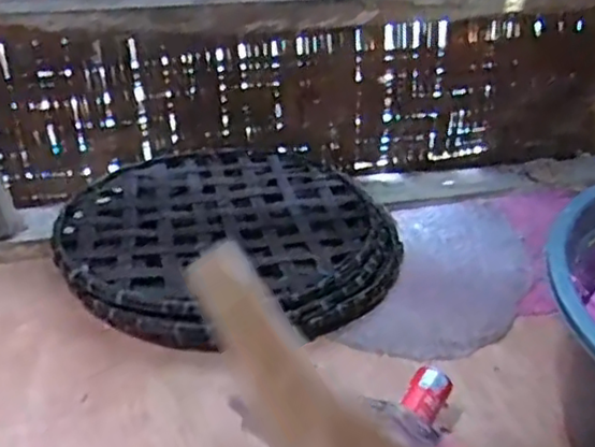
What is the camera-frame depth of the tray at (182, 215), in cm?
84.2
